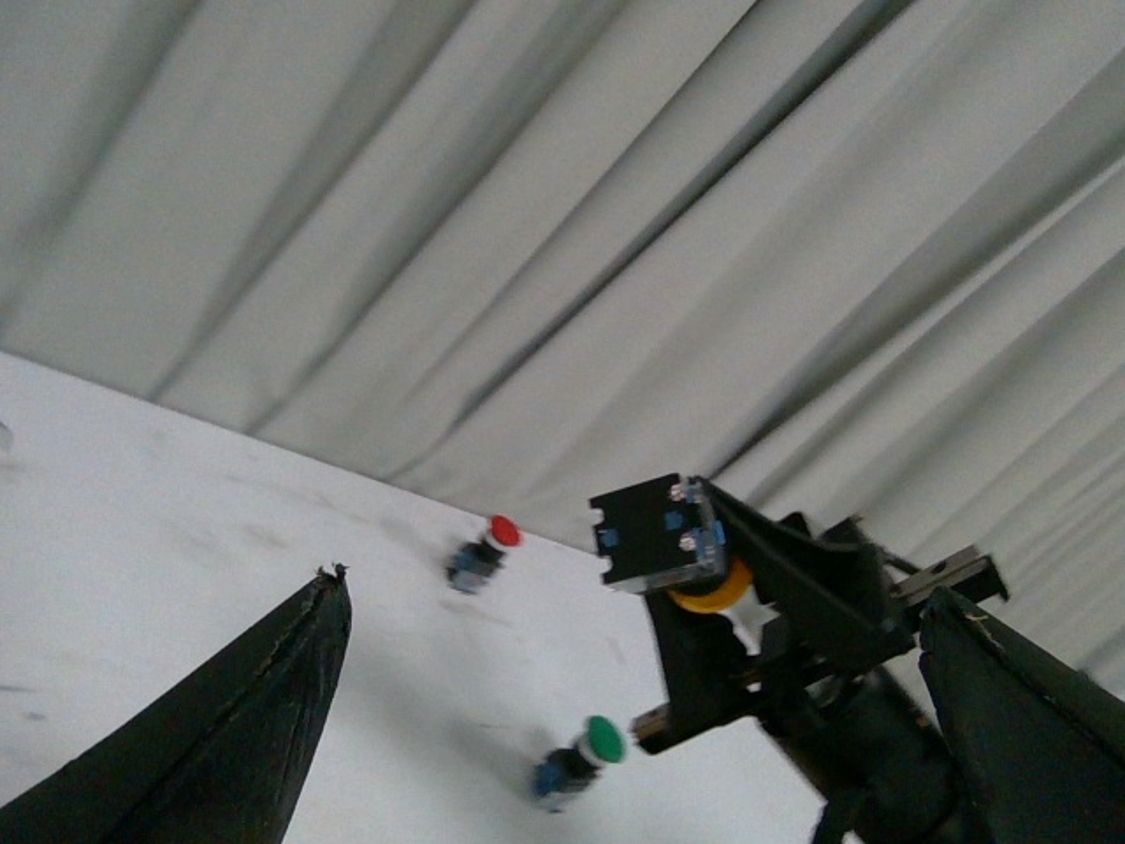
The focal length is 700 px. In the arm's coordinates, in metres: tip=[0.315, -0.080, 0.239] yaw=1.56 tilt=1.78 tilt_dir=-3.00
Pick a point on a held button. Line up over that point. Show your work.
Held button: at (707, 600)
Where the gripper would land: below the image
Error right in the image ≈ 0.097 m
Error up in the image ≈ 0.162 m
Image right, in the arm's axes = (cos(yaw), sin(yaw)) = (cos(1.56), sin(1.56)) = (0.011, 1.000)
Image up, in the arm's axes = (-sin(yaw), cos(yaw)) = (-1.000, 0.011)
Move = error right * image right + error up * image up = 0.097 * (0.011, 1.000) + 0.162 * (-1.000, 0.011) = (-0.161, 0.099) m
Goal = tip + move = (0.315, -0.080) + (-0.161, 0.099) = (0.154, 0.019) m
Distance to move = sqrt((-0.161)^2 + 0.099^2) = 0.189 m
Already lined up (within 0.02 m)? 0.189 >= 0.02, so no
